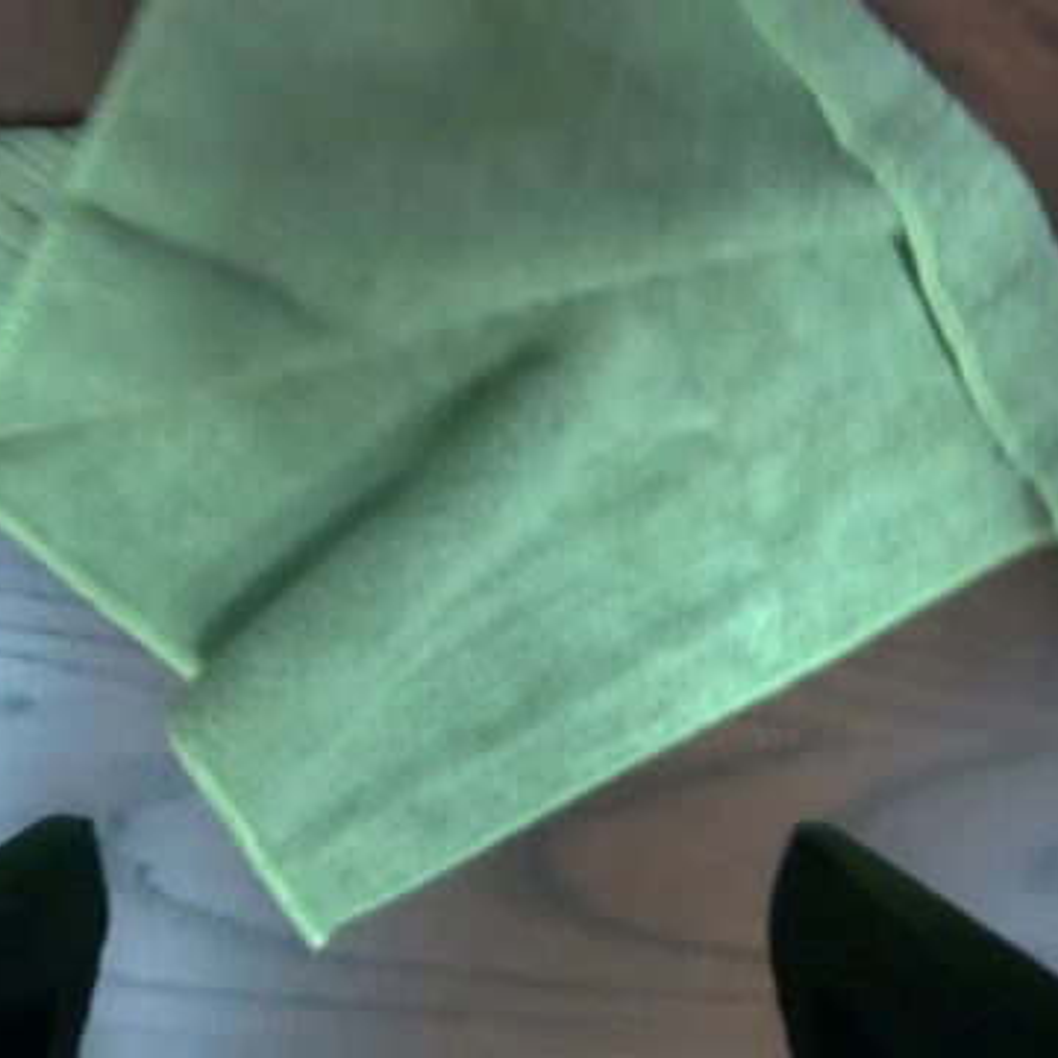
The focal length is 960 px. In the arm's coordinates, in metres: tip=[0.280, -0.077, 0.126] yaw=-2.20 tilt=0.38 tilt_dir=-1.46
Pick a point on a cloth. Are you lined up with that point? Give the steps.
Cloth: at (504, 365)
Where the gripper would land: (260, 557)
Gap right in the image ≈ 0.058 m
Gap up in the image ≈ 0.045 m
Image right, in the arm's axes = (cos(yaw), sin(yaw)) = (cos(-2.20), sin(-2.20)) = (-0.589, -0.808)
Image up, in the arm's axes = (-sin(yaw), cos(yaw)) = (0.808, -0.589)
Move = gap right · image right + gap up · image up = 0.058 · (-0.589, -0.808) + 0.045 · (0.808, -0.589) = (0.002, -0.073) m
New position = tip + move = (0.280, -0.077) + (0.002, -0.073) = (0.282, -0.150) m
Length of the move = √(0.002² + (-0.073)²) = 0.073 m
Lined up (within 0.02 m)? 0.073 ≥ 0.02, so no
